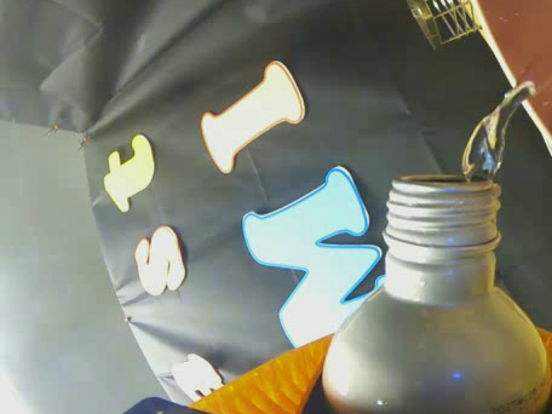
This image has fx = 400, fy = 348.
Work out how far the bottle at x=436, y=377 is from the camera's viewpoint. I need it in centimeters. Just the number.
8.1

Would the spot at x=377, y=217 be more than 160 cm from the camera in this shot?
No.

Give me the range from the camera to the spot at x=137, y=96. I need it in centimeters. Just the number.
111.2

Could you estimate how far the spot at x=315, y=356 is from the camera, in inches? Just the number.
4.9

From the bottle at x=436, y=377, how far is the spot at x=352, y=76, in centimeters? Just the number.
70.8

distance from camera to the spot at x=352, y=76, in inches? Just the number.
27.6

